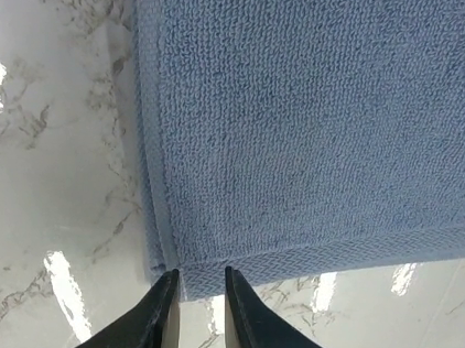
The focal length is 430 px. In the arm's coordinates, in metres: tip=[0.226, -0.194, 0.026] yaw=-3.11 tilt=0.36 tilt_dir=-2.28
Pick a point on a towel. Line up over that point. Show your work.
Towel: pixel (344, 115)
Spot straight below the gripper: (190, 257)
Gap right in the image ≈ 0.052 m
Gap up in the image ≈ 0.049 m
Image right, in the arm's axes = (cos(yaw), sin(yaw)) = (cos(-3.11), sin(-3.11)) = (-1.000, -0.032)
Image up, in the arm's axes = (-sin(yaw), cos(yaw)) = (0.032, -1.000)
Move = gap right × image right + gap up × image up = 0.052 × (-1.000, -0.032) + 0.049 × (0.032, -1.000) = (-0.050, -0.051) m
Target = tip + move = (0.226, -0.194) + (-0.050, -0.051) = (0.176, -0.245) m
Length of the move = √((-0.050)² + (-0.051)²) = 0.071 m
Lined up before the move (within 0.02 m)? 0.071 ≥ 0.02, so no
